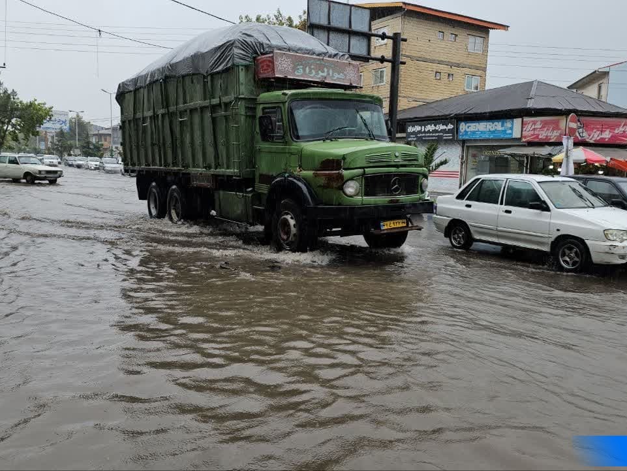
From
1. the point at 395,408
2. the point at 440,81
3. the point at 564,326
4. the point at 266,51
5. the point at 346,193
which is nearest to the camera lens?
the point at 395,408

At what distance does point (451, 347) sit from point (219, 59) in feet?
26.2

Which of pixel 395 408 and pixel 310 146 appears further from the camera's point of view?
pixel 310 146

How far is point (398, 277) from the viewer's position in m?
8.66

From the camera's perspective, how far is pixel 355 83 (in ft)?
36.3

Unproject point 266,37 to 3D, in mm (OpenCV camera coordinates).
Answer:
(-876, -3705, 10998)

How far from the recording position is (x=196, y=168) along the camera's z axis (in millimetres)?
12877

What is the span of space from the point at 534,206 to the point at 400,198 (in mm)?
2292

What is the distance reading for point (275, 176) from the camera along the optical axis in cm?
1028

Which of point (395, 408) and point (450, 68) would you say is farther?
point (450, 68)

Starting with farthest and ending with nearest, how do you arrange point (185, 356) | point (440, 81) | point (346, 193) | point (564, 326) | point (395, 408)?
point (440, 81) > point (346, 193) > point (564, 326) > point (185, 356) > point (395, 408)

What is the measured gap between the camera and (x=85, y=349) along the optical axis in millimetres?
5205

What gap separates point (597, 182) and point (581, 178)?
63cm

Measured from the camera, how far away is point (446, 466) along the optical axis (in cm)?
323

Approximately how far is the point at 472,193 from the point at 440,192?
1787cm

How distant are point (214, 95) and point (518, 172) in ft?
62.7

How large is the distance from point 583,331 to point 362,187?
4.31 metres

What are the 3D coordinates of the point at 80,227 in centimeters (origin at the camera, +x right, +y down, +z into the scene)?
(-551, -20, 1415)

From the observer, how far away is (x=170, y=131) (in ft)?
46.1

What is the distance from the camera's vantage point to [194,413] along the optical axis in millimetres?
3918

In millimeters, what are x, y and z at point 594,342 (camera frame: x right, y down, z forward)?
(2718, 1035, 5510)

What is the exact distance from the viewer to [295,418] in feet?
12.6

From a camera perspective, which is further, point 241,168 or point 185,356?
point 241,168
